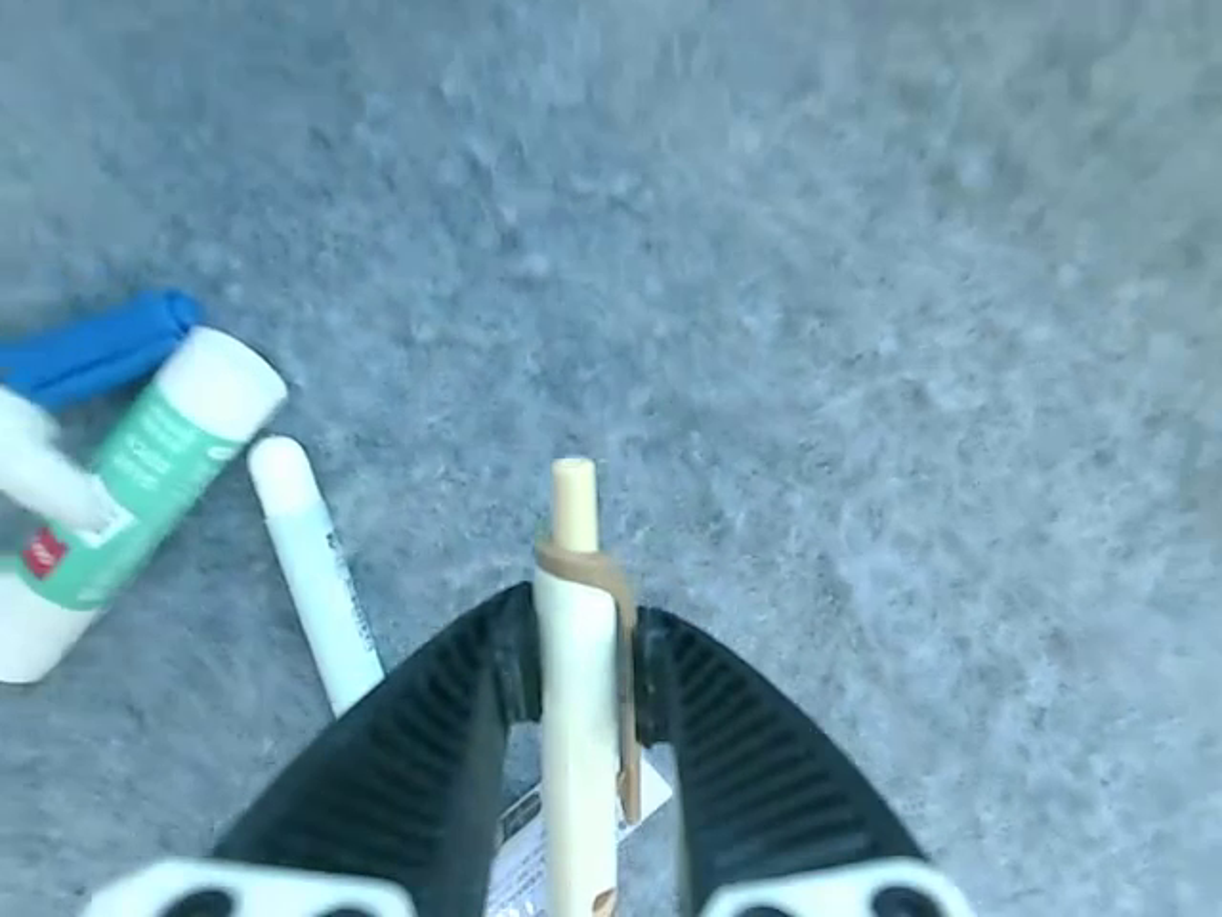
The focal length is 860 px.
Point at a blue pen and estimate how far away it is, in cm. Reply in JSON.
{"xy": [94, 344], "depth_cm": 16.5}
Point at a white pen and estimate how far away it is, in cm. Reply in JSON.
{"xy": [316, 574], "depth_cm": 17.7}
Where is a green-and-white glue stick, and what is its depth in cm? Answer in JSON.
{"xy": [134, 488], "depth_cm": 16.4}
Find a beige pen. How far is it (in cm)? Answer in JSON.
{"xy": [573, 648], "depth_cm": 12.3}
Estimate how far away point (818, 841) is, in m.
0.08
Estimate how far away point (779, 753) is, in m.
0.10
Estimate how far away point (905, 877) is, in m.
0.08
